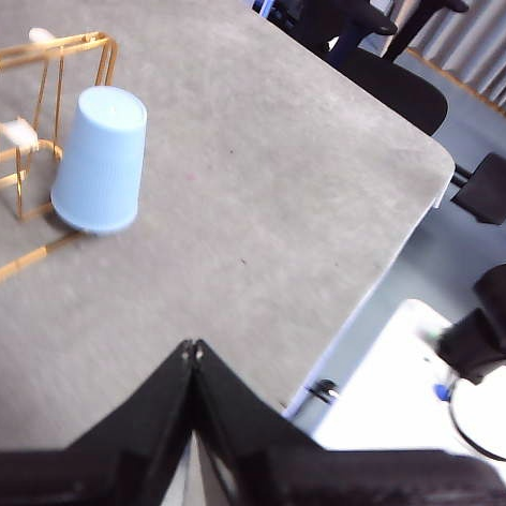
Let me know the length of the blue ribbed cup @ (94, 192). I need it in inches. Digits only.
5.2
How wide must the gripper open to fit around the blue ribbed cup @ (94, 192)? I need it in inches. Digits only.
2.6
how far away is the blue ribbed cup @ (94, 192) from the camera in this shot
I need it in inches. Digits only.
16.5
